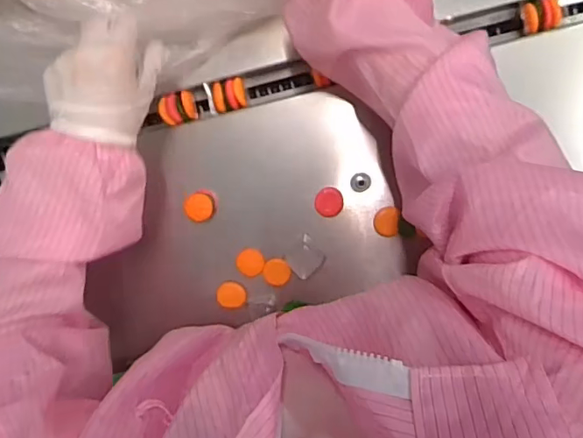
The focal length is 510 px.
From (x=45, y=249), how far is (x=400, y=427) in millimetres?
285

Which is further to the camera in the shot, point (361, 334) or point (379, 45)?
point (379, 45)

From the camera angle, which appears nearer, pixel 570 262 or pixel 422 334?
pixel 570 262

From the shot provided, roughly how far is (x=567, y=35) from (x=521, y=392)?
107.9cm

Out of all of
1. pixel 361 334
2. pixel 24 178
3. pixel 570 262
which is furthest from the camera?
pixel 24 178

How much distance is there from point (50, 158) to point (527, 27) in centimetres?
43.7

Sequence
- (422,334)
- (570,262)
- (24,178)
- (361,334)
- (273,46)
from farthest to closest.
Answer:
(273,46) > (24,178) > (361,334) > (422,334) > (570,262)

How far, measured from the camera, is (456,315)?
0.297 metres

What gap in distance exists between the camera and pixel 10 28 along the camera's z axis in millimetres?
466

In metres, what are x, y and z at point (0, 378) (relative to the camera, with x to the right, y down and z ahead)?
(-0.200, 0.110, 0.348)

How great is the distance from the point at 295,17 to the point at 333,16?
0.042 metres

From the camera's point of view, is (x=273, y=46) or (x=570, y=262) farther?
(x=273, y=46)

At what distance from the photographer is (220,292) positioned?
51.8 centimetres

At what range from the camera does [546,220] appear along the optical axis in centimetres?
28.9

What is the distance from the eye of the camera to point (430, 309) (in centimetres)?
31.0

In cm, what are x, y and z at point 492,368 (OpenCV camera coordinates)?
(10.1, 7.5, 25.4)

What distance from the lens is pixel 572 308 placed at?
0.870 feet

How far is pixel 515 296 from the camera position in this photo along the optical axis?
0.276m

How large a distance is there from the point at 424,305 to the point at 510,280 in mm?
56

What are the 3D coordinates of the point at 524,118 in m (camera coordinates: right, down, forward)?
(0.165, -0.071, 0.357)

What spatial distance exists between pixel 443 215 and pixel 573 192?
89mm

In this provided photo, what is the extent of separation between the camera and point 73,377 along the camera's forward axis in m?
0.431

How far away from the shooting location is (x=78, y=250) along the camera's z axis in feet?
1.260
